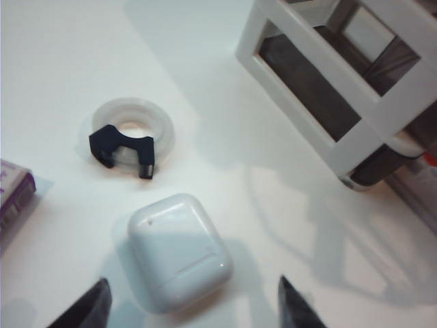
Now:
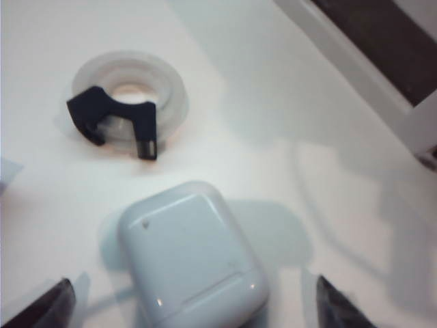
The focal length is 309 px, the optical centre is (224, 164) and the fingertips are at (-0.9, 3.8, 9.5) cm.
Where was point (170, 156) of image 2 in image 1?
[162, 176]
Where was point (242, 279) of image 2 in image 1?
[216, 258]
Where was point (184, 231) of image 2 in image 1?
[176, 227]
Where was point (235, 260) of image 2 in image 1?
[211, 246]
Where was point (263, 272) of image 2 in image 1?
[229, 255]
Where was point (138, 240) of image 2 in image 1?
[145, 232]
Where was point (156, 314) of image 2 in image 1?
[159, 280]
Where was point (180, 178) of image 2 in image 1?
[170, 192]
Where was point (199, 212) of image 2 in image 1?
[185, 214]
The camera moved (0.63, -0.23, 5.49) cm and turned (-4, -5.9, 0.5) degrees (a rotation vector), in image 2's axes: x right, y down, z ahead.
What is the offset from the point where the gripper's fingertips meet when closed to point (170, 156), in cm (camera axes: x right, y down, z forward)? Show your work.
In image 1: (162, 176)
Lens distortion: small
Without the rotation = (162, 176) rotated by (4, 5.9, -0.5) degrees = (195, 155)
Disparity in x = 195 − 170 = 25 px
Pixels from centre = 195 − 224 = -29 px
Depth = (focal length × move right − pixels from centre × move ahead) ÷ disparity = (309 × 0.63 − (-29) × 5.49) ÷ 25 = (194.67 − (-159.21)) ÷ 25 = 353.88 ÷ 25 = 14.2 cm
Right of the camera = (x − centre x) × depth ÷ focal length = (170 − 224) × 14.2 ÷ 309 = -2.5 cm
Down from the camera = (y − centre y) × depth ÷ focal length = (156 − 164) × 14.2 ÷ 309 = -0.4 cm
Offset = (right, down, depth) − fingertips = (-2.5, -0.4, 14.2) − (-0.9, 3.8, 9.5) = (-1.6, -4.2, 4.7) cm
If I closed now, would that point be between the fingertips? no
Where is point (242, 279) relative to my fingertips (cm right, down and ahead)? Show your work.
In image 1: (216, 258)
Lens distortion: small
Without the rotation = (216, 258) rotated by (4, 5.9, -0.5) degrees = (248, 235)
Disparity in y = 235 − 279 = -44 px
Pixels from centre = 235 − 164 = 71 px
Depth = (focal length × move down − pixels from centre × move ahead) ÷ disparity = (309 × (-0.23) − 71 × 5.49) ÷ (-44) = (-71.07 − 389.79) ÷ (-44) = -460.86 ÷ (-44) = 10.5 cm
Right of the camera = (x − centre x) × depth ÷ focal length = (242 − 224) × 10.5 ÷ 309 = 0.6 cm
Down from the camera = (y − centre y) × depth ÷ focal length = (279 − 164) × 10.5 ÷ 309 = 3.9 cm
Offset = (right, down, depth) − fingertips = (0.6, 3.9, 10.5) − (-0.9, 3.8, 9.5) = (1.5, 0.1, 1.0) cm
If I closed now, would that point be between the fingertips? maybe
